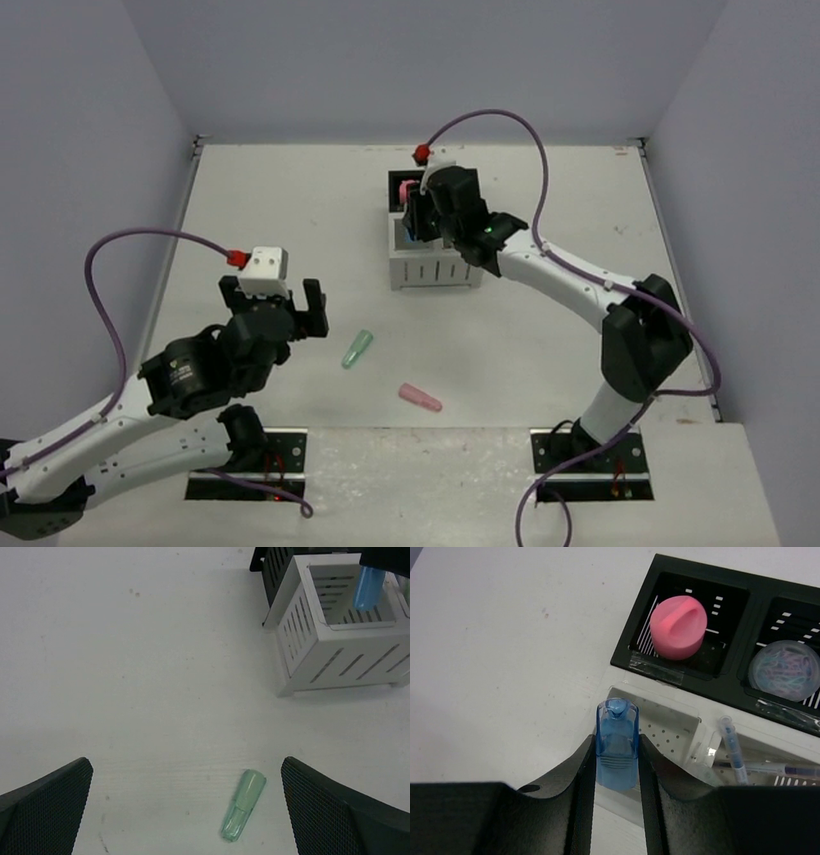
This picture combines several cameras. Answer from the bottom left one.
Moving straight along its axis, the tool tip reaches the level of the green marker near (243, 804) after 9.6 centimetres.
The lateral shift required before the jaws line up with the green marker near (243, 804) is 5.8 centimetres to the right.
